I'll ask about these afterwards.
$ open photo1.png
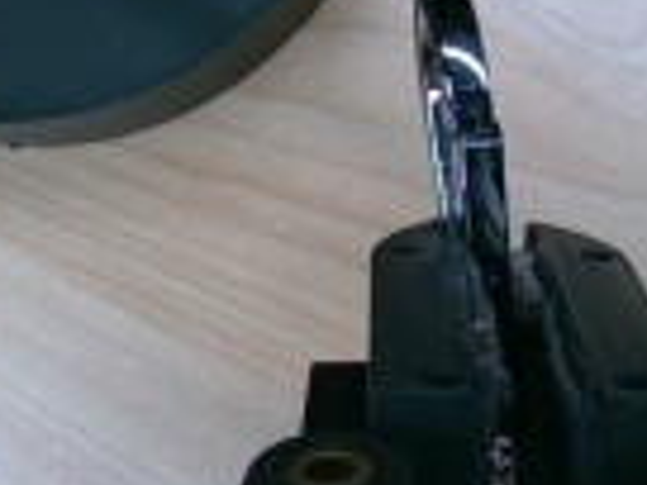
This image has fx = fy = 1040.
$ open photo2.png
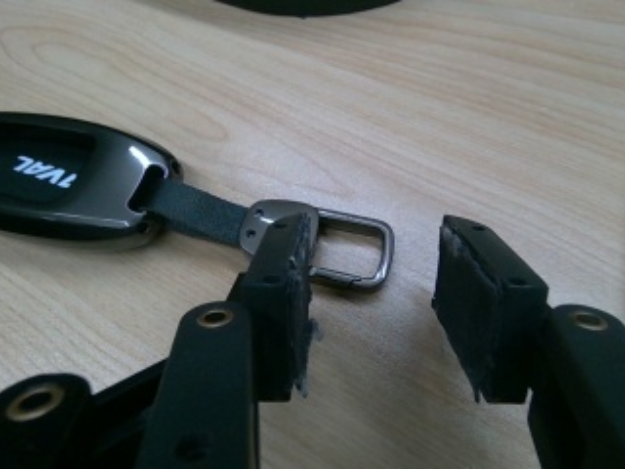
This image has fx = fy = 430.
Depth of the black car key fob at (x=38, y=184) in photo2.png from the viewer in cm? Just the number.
12.9
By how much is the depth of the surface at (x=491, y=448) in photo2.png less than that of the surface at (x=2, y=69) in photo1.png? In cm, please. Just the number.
13.5
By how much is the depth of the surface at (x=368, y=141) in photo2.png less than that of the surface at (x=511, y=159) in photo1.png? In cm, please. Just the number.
8.0
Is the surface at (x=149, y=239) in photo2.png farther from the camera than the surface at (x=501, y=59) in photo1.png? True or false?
false
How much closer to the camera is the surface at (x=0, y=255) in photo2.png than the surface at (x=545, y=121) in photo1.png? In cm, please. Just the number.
8.6
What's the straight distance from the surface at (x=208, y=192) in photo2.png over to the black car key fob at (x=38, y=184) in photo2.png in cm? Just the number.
4.8
